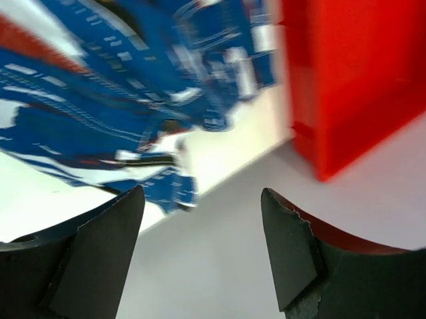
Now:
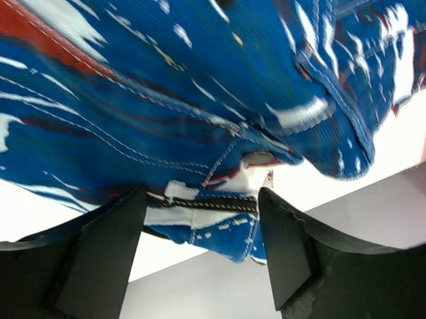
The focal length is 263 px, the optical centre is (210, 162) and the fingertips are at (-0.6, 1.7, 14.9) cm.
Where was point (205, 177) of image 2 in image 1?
[138, 143]
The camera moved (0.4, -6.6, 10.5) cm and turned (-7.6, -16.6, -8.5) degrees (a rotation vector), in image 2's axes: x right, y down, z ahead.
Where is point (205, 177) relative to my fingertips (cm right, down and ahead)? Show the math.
In image 1: (138, 143)
Lens distortion: small
Without the rotation = (138, 143) rotated by (7.6, 16.6, 8.5) degrees = (221, 104)
Parallax in y = 104 - 177 = -73 px
Pixels from centre = 104 - 162 = -58 px
Depth = (focal length * move down - pixels from centre * move ahead) / parallax = (263 * (-6.6) - (-58) * 10.5) / (-73) = (-1735.8 - (-609)) / (-73) = -1126.8 / (-73) = 15.4 cm
Right of the camera = (x - centre x) * depth / focal length = (205 - 210) * 15.4 / 263 = -0.3 cm
Down from the camera = (y - centre y) * depth / focal length = (177 - 162) * 15.4 / 263 = 0.9 cm
From the fingertips = (right, down, depth) - fingertips = (-0.3, 0.9, 15.4) - (-0.6, 1.7, 14.9) = (0.3, -0.8, 0.5) cm
Would the fingertips close on that exact spot? maybe
